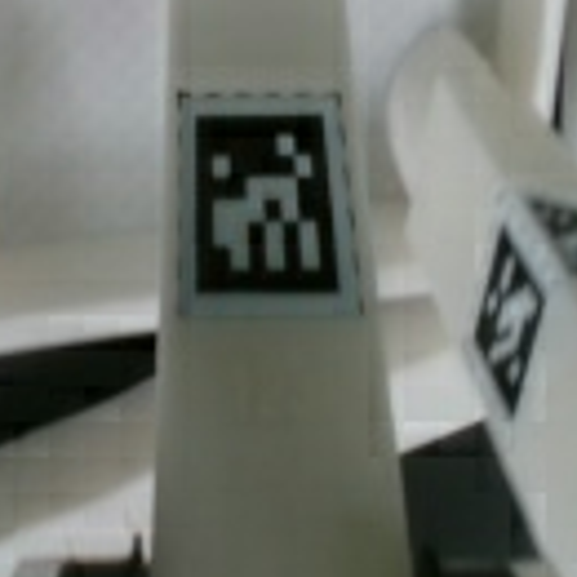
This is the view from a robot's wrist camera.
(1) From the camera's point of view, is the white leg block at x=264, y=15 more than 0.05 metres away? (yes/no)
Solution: Yes.
